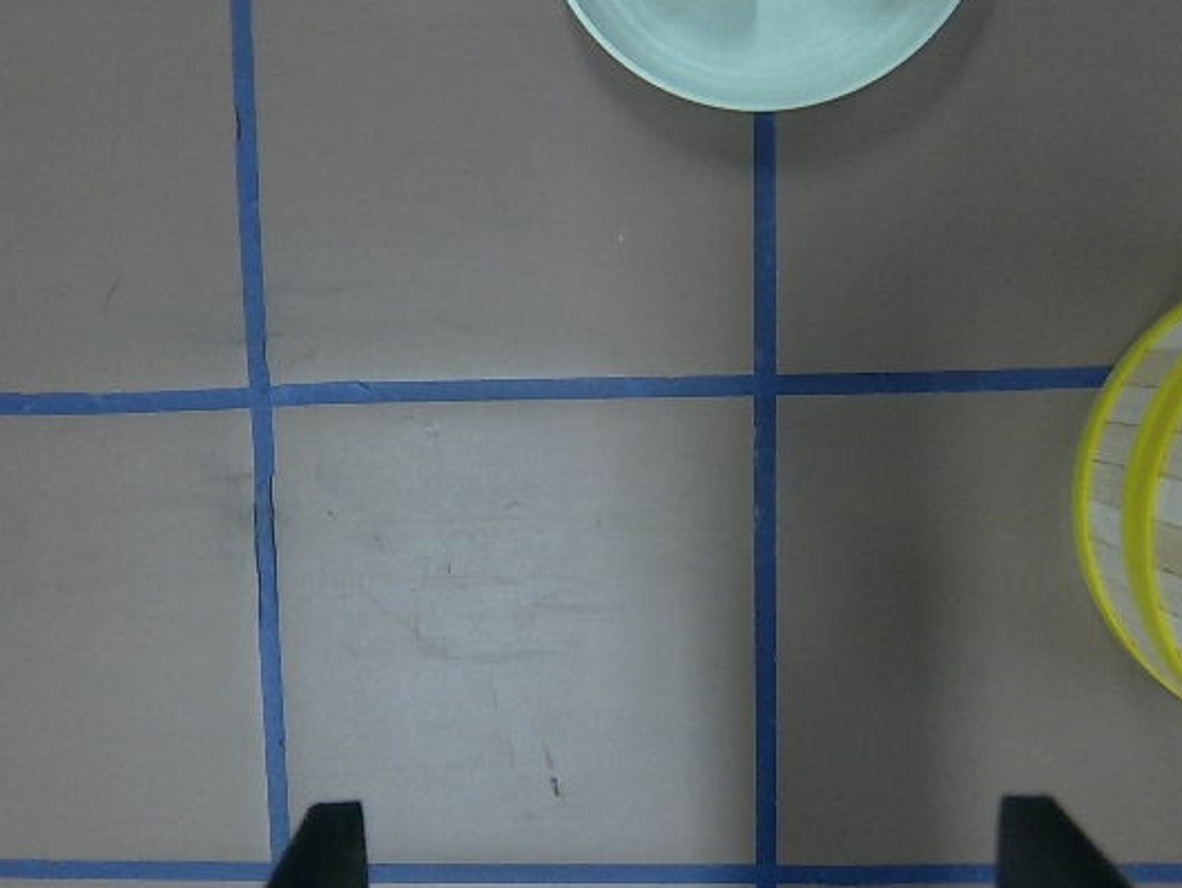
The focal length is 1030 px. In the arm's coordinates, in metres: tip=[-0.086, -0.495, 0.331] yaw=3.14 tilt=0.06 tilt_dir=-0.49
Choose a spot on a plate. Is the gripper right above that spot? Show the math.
Plate: at (768, 36)
Spot straight below the gripper: (660, 519)
Offset right in the image ≈ 0.050 m
Offset up in the image ≈ 0.221 m
Image right, in the arm's axes = (cos(yaw), sin(yaw)) = (cos(3.14), sin(3.14)) = (-1.000, 0.002)
Image up, in the arm's axes = (-sin(yaw), cos(yaw)) = (-0.002, -1.000)
Move = offset right × image right + offset up × image up = 0.050 × (-1.000, 0.002) + 0.221 × (-0.002, -1.000) = (-0.050, -0.221) m
New position = tip + move = (-0.086, -0.495) + (-0.050, -0.221) = (-0.136, -0.716) m
Length of the move = √((-0.050)² + (-0.221)²) = 0.227 m
Lined up (within 0.02 m)? 0.227 ≥ 0.02, so no
